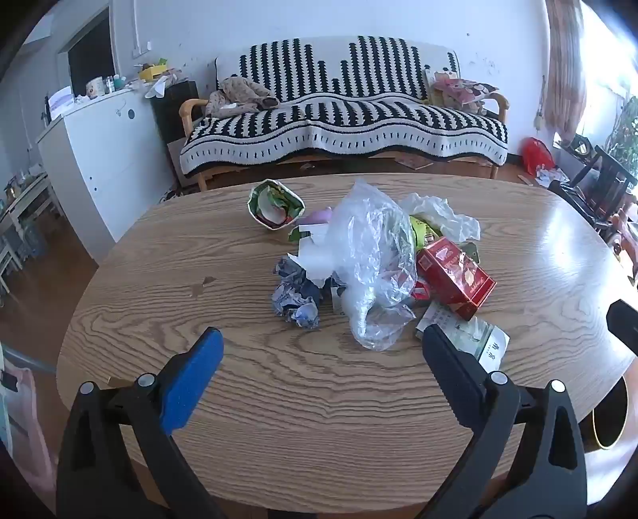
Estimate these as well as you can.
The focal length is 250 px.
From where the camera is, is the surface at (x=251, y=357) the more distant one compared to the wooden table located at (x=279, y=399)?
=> yes
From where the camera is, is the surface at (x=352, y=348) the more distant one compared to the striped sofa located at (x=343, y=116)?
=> no
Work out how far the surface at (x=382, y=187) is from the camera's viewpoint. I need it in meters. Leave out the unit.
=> 0.452
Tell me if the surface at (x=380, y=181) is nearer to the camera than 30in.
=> yes
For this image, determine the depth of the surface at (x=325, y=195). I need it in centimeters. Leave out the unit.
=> 44.2
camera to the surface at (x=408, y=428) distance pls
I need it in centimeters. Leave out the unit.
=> 16.5
